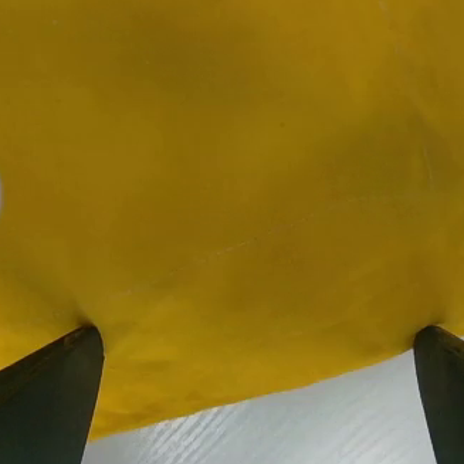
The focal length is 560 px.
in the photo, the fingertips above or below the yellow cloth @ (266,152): below
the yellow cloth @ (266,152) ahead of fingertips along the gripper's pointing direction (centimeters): 1.4
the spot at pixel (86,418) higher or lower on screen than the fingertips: lower
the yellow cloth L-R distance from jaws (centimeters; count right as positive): 0.2
